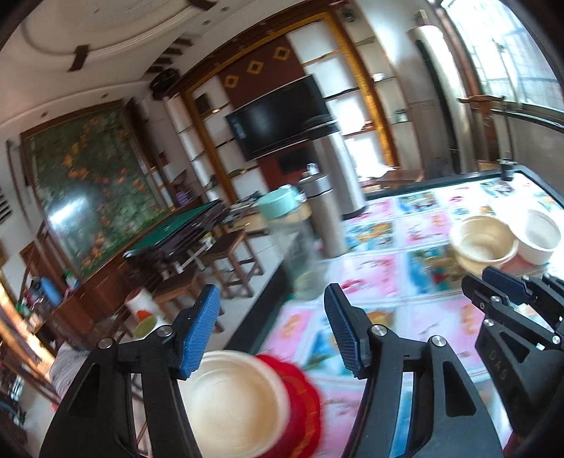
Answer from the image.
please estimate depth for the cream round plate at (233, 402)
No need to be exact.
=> roughly 0.2 m
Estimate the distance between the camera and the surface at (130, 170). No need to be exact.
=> roughly 2.7 m
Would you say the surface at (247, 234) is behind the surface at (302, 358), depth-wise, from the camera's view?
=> yes
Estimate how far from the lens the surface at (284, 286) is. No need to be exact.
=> roughly 0.5 m
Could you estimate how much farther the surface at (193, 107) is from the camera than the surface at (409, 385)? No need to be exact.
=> roughly 2.4 m
